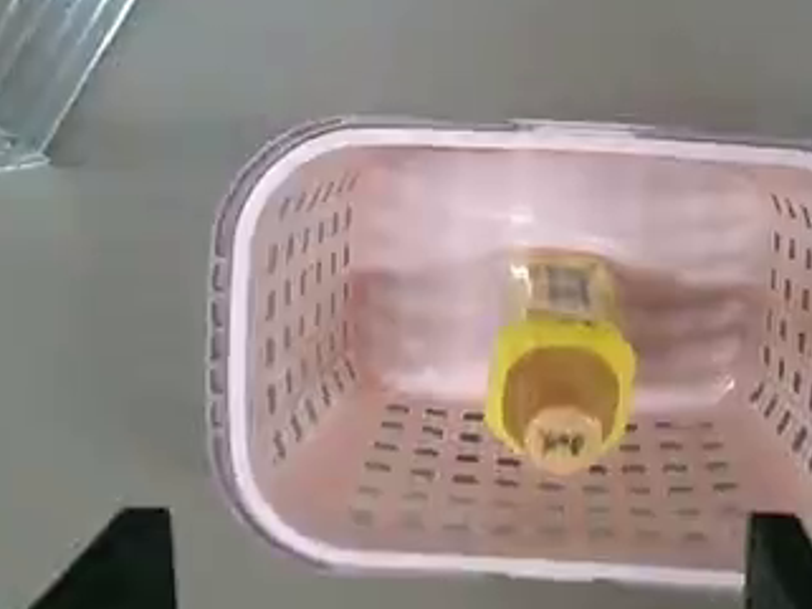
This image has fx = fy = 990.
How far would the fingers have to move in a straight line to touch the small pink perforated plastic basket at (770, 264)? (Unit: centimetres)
42.6
